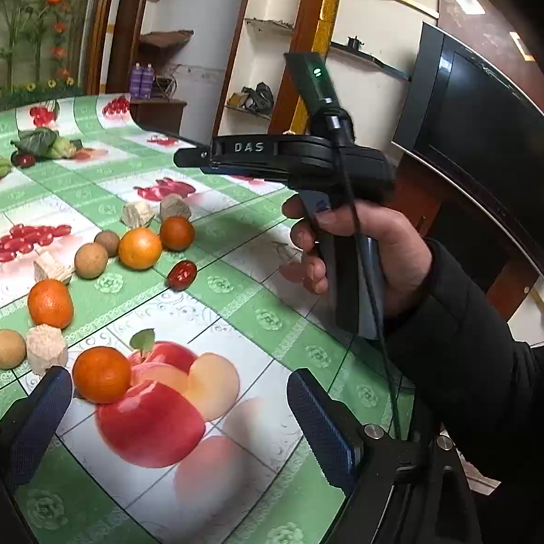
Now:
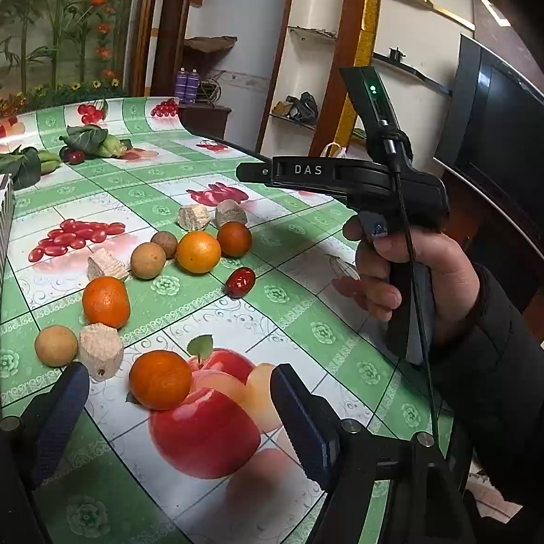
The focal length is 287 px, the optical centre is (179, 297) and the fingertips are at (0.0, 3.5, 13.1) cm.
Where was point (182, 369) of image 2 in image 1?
[120, 364]
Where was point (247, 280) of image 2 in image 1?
[188, 273]
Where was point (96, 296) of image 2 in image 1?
[39, 298]
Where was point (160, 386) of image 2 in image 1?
[98, 380]
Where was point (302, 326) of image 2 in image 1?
[246, 314]
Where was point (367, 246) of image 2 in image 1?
[310, 224]
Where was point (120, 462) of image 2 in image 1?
[70, 455]
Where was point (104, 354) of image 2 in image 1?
[48, 354]
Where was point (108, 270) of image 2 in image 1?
[52, 272]
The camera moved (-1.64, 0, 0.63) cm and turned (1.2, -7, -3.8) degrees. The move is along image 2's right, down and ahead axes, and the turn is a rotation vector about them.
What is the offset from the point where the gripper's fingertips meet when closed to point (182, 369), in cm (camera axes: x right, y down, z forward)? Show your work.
Match in image 1: (120, 364)
Lens distortion: small
Corrected for the turn = (120, 364) rotated by (-1.2, 7, 3.8) degrees = (151, 366)
Disparity in x = 151 - 182 = -31 px
Pixels from centre = 151 - 179 = -28 px
Depth = (focal length · move right - pixels from centre · move ahead) / disparity = (287 · (-1.64) - (-28) · 0.63) / (-31) = (-470.68 - (-17.64)) / (-31) = -453.04 / (-31) = 14.6 cm
Right of the camera = (x - centre x) · depth / focal length = (182 - 179) · 14.6 / 287 = 0.2 cm
Down from the camera = (y - centre y) · depth / focal length = (369 - 297) · 14.6 / 287 = 3.7 cm
Offset = (right, down, depth) - fingertips = (0.2, 3.7, 14.6) - (0.0, 3.5, 13.1) = (0.2, 0.2, 1.5) cm
Is that point where the fingertips would close? maybe
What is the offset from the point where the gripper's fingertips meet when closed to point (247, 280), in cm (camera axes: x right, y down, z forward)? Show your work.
Match in image 1: (188, 273)
Lens distortion: too large to triangulate
Depth ≈ 20.8 cm
Right of the camera = (x - centre x) · depth / focal length = (247 - 179) · 20.8 / 287 = 4.9 cm
Down from the camera = (y - centre y) · depth / focal length = (280 - 297) · 20.8 / 287 = -1.2 cm
Offset = (right, down, depth) - fingertips = (4.9, -1.2, 20.8) - (0.0, 3.5, 13.1) = (4.9, -4.7, 7.7) cm
Is that point where the fingertips would close? no
